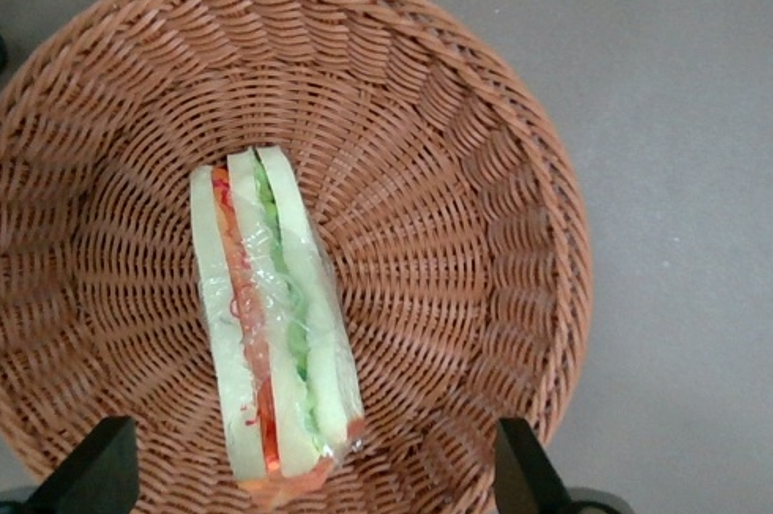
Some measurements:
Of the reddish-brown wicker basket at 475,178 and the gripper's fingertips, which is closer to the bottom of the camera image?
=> The gripper's fingertips
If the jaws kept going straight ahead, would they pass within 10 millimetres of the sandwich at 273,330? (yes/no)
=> No
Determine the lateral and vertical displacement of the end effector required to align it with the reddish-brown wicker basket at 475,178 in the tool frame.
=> Right by 6.6 centimetres; up by 5.5 centimetres
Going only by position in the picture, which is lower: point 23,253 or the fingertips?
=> The fingertips
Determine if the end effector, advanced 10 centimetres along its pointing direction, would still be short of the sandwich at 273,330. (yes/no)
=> No
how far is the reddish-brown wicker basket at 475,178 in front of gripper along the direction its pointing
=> Roughly 14.9 centimetres
